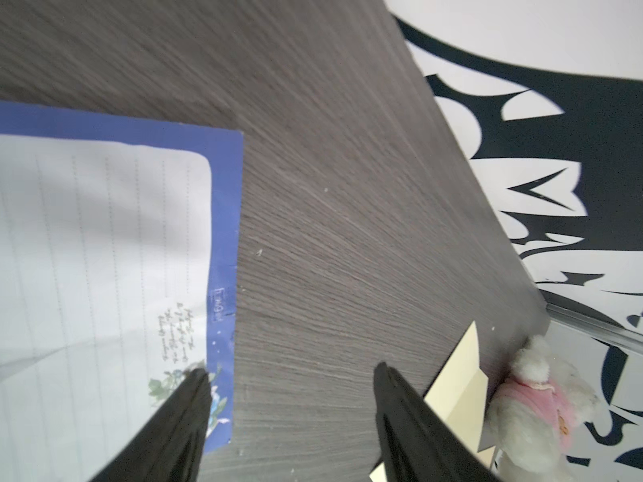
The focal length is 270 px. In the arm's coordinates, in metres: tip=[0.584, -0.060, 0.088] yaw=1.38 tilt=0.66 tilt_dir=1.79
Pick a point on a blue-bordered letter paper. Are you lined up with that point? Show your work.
Blue-bordered letter paper: at (63, 250)
Going straight down, the gripper lands at: (229, 318)
Gap right in the image ≈ -0.059 m
Gap up in the image ≈ 0.044 m
Image right, in the arm's axes = (cos(yaw), sin(yaw)) = (cos(1.38), sin(1.38)) = (0.190, 0.982)
Image up, in the arm's axes = (-sin(yaw), cos(yaw)) = (-0.982, 0.190)
Move = gap right × image right + gap up × image up = -0.059 × (0.190, 0.982) + 0.044 × (-0.982, 0.190) = (-0.054, -0.050) m
Target = tip + move = (0.584, -0.060) + (-0.054, -0.050) = (0.530, -0.110) m
Length of the move = √((-0.054)² + (-0.050)²) = 0.074 m
Lined up (within 0.02 m)? 0.074 ≥ 0.02, so no
